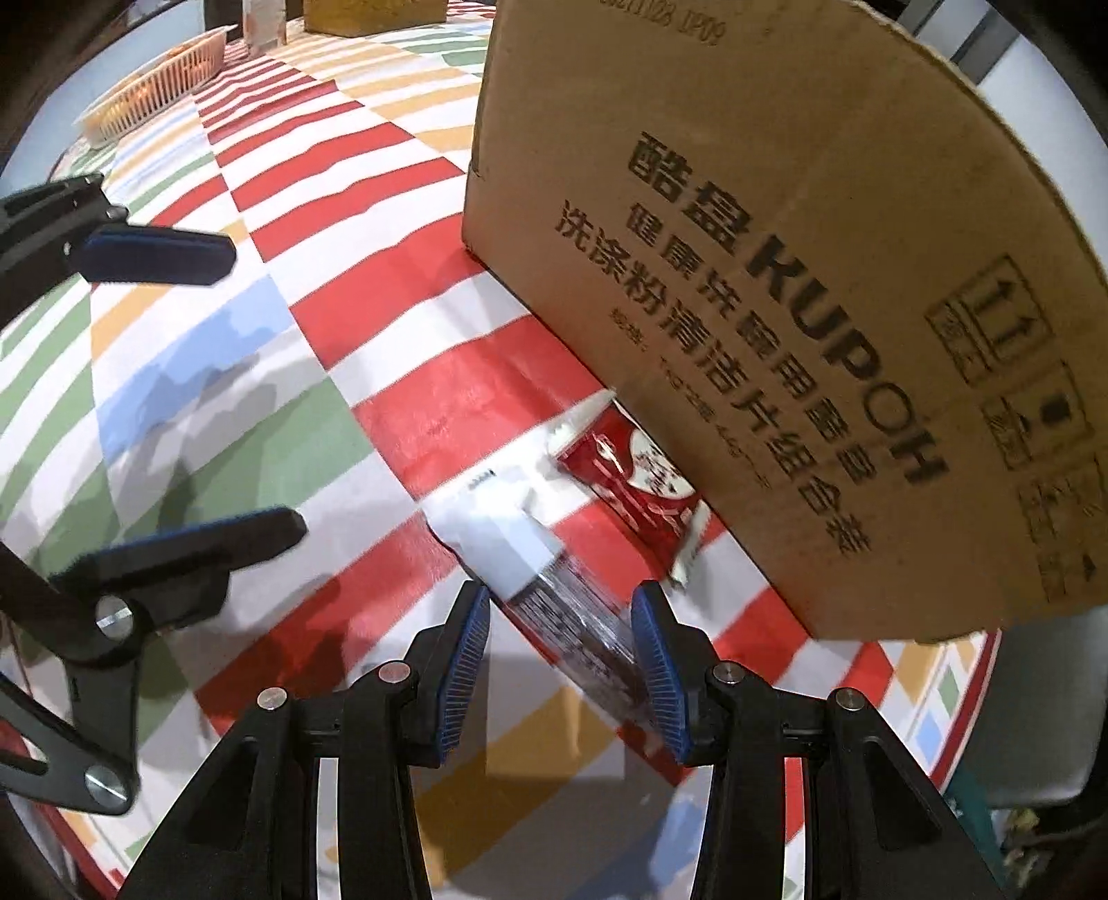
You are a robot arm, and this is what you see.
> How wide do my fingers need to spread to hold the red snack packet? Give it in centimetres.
The red snack packet: about 2.4 cm.
